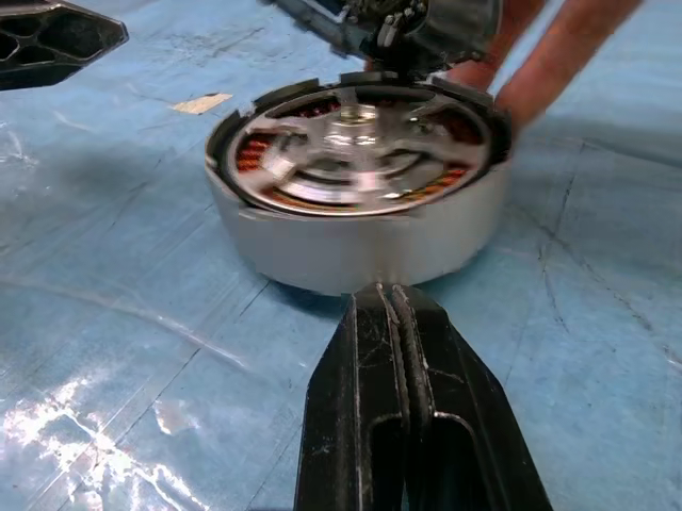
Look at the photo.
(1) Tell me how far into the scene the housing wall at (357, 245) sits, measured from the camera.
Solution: About 3.9 in
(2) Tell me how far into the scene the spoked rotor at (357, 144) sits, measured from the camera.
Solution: About 4.8 in
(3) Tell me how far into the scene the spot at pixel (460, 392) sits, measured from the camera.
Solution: About 2.5 in
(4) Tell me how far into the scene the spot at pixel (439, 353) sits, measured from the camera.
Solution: About 2.7 in
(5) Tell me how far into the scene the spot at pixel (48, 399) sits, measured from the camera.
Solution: About 4.5 in
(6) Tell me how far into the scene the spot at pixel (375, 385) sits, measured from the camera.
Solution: About 2.5 in
